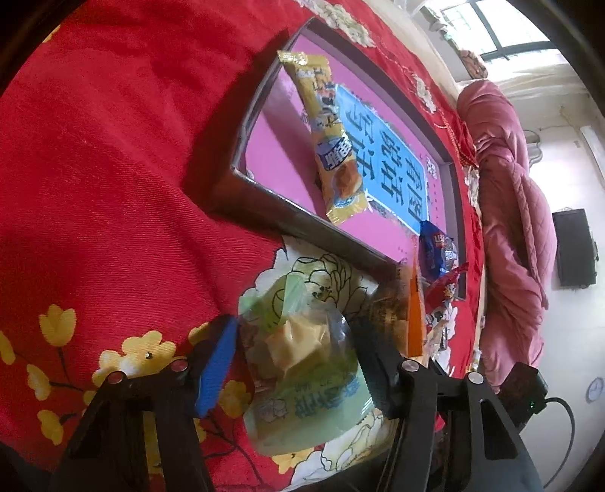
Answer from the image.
Which of these is closer to the viewer: the yellow packet at pixel (332, 140) or the spot at pixel (136, 361)? Tell me briefly.
The spot at pixel (136, 361), it seems.
Work out how far the pale green packet at pixel (302, 382) is from the camera's viewpoint. Answer in a sentence.
It's about 9.2 centimeters away.
Depth of the spot at pixel (410, 202) from the viewer? Tell me briefly.
Roughly 22.4 centimeters.
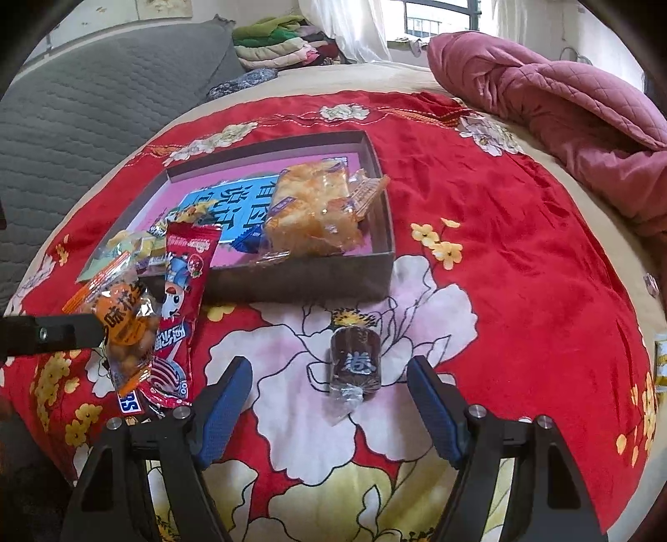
Which of these is closer to the viewer: the spot at pixel (442, 111) or the red floral bedspread at pixel (521, 259)? Tell me briefly.
The red floral bedspread at pixel (521, 259), it seems.
Work out how far the bread pack at pixel (313, 209) is from the camera's viewpoint. Answer in a sentence.
It's about 12.4 centimeters away.
Depth of the small dark wrapped roll at pixel (355, 361) from the viewer? Tell me briefly.
Roughly 11.6 centimeters.
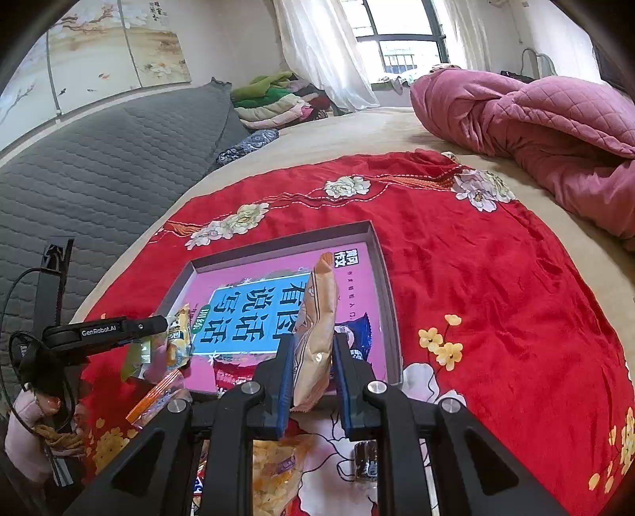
Which of these is closer to the viewer: the orange packet at pixel (157, 397) or the yellow chip bag at pixel (274, 472)? Tell me briefly.
The yellow chip bag, it seems.
Work out how far the tall orange snack bag at pixel (317, 317) is from the camera's viewpoint. Answer in a sentence.
It's about 12.4 centimeters away.
Depth of the red flowered cloth at pixel (495, 286) from the viewer? Tell me briefly.
Roughly 21.1 centimeters.
